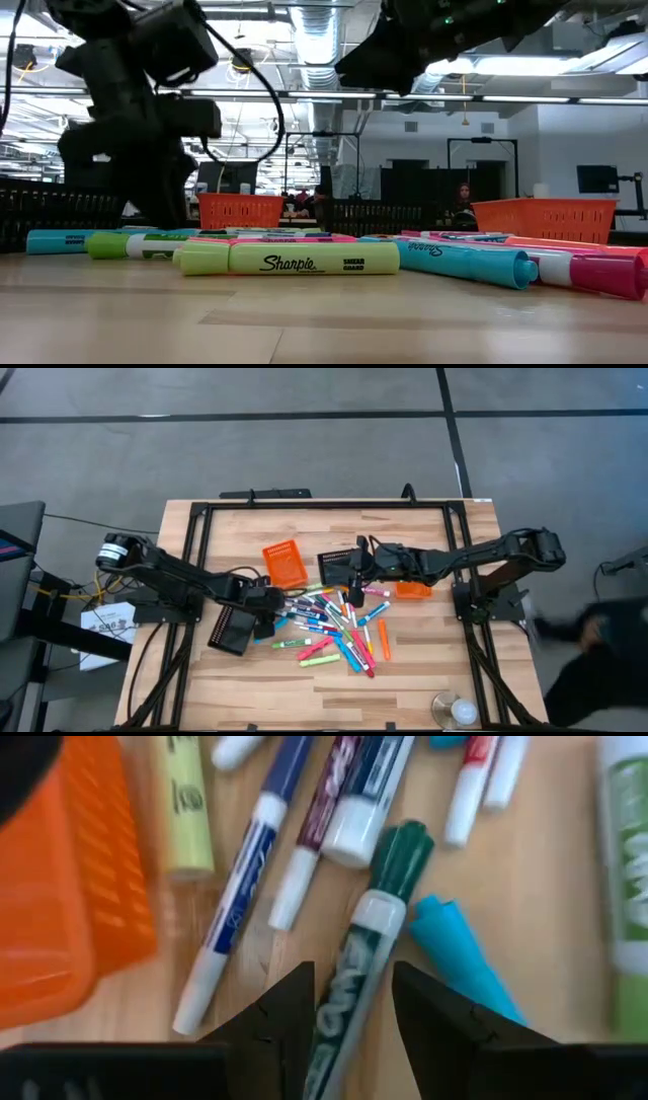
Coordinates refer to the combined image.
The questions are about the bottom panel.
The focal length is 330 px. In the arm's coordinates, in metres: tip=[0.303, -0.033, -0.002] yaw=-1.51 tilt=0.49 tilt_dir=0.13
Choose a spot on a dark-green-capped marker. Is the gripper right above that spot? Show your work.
Dark-green-capped marker: pixel (390, 872)
Going straight down, the gripper lands at: (356, 978)
Gap right in the image ≈ 0.012 m
Gap up in the image ≈ 0.035 m
Image right, in the arm's axes = (cos(yaw), sin(yaw)) = (cos(-1.51), sin(-1.51)) = (0.061, -0.998)
Image up, in the arm's axes = (-sin(yaw), cos(yaw)) = (0.998, 0.061)
Move = gap right · image right + gap up · image up = 0.012 · (0.061, -0.998) + 0.035 · (0.998, 0.061) = (0.036, -0.010) m
New position = tip + move = (0.303, -0.033) + (0.036, -0.010) = (0.339, -0.043) m
Distance to move = √(0.036² + (-0.010)²) = 0.037 m
Lined up (within 0.02 m)? 0.037 ≥ 0.02, so no
